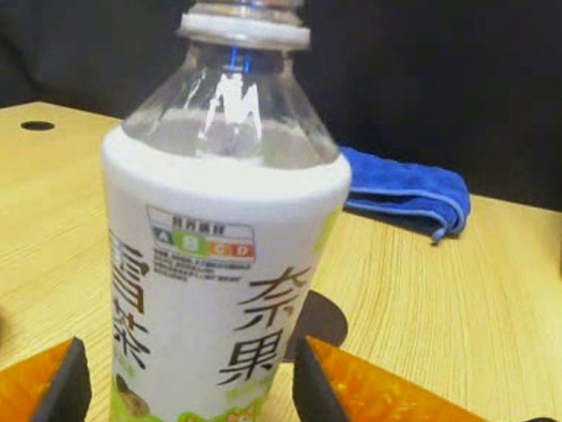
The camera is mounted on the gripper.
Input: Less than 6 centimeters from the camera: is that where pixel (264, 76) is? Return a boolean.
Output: False
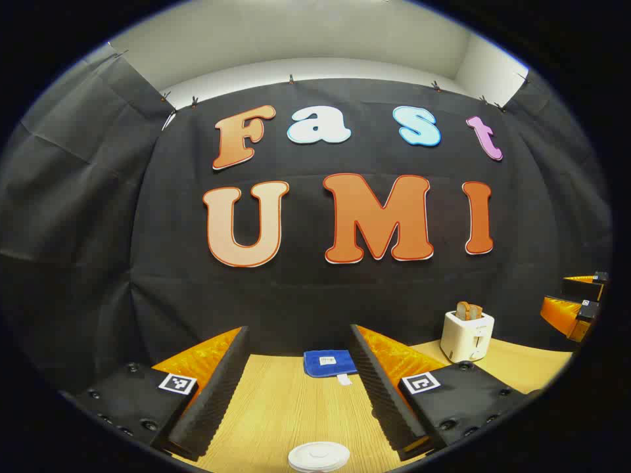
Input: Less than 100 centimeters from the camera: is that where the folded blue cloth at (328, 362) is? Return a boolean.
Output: True
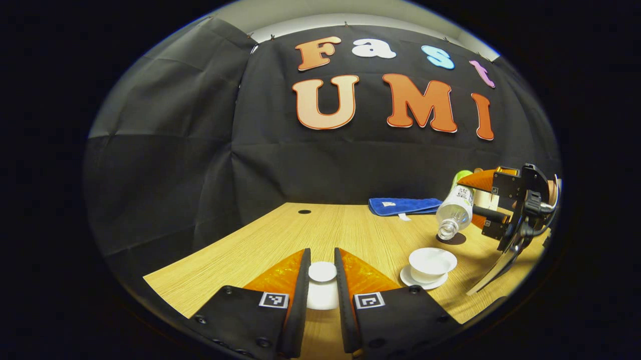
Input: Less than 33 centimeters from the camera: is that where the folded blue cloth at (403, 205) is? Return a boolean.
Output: False
